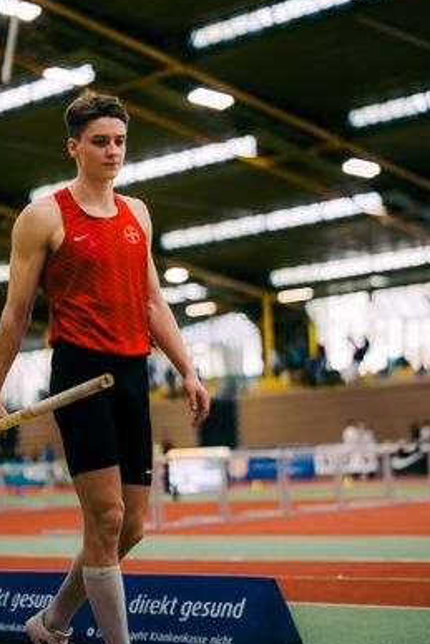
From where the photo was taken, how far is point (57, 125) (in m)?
29.1

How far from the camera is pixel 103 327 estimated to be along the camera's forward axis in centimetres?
465

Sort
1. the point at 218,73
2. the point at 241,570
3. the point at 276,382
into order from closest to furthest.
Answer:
the point at 241,570, the point at 218,73, the point at 276,382

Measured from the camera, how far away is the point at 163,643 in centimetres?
603

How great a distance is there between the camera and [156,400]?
156ft

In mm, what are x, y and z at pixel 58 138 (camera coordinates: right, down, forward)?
(-3643, -4280, 30080)

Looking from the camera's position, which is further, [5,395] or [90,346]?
[5,395]

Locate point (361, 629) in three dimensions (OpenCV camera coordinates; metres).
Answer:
(0.73, 1.54, 6.57)

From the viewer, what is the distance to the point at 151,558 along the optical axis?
12.7m

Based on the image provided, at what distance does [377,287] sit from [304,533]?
110 feet

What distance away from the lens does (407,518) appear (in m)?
16.9

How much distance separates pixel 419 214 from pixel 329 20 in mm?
14937

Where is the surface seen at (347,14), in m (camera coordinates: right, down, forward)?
(2.31, -5.35, 22.34)

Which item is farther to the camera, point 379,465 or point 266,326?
point 266,326

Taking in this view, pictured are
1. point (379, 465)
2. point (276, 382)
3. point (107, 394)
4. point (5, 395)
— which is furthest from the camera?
point (5, 395)

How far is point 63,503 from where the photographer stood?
2811 centimetres

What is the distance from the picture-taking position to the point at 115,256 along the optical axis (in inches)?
187

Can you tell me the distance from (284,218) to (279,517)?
20946 millimetres

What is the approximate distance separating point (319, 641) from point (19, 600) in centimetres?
154

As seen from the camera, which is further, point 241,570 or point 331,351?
point 331,351

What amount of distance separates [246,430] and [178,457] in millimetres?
27538

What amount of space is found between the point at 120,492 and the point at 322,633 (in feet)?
7.38

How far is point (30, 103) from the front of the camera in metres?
27.5
